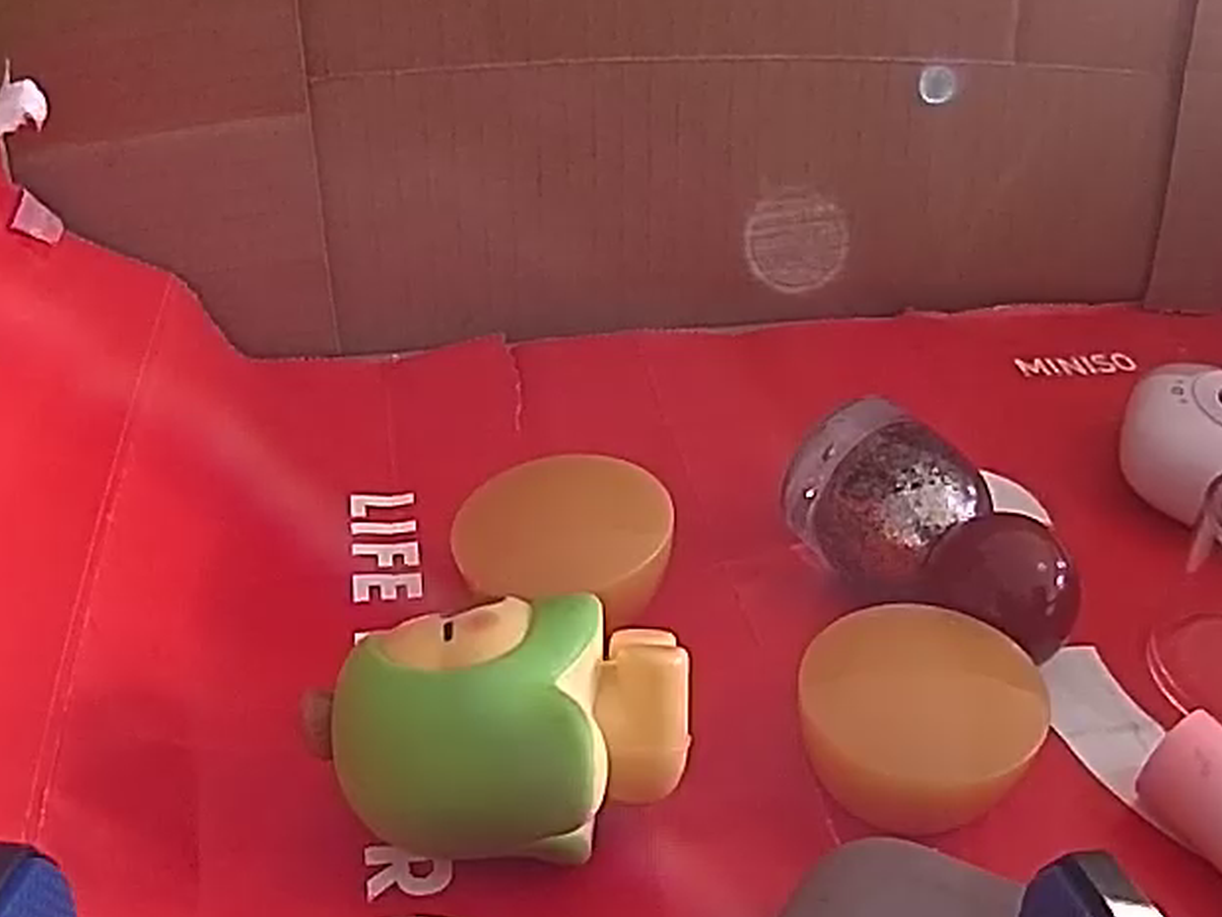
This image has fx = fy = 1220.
Query: Teleop here, how wide is the green toy at <489, 726> so I can set the jaws?
Result: about 1.3 inches
Query: Of the green toy at <489, 726> and the cardboard box at <446, 40>, which one is farther from the camera?
Result: the cardboard box
Query: Please, the length of the green toy at <489, 726>?
Result: about 1.8 inches
Query: Give me the direct distance from the cardboard box at <446, 40> to the green toy at <489, 726>.
Result: about 6.1 inches
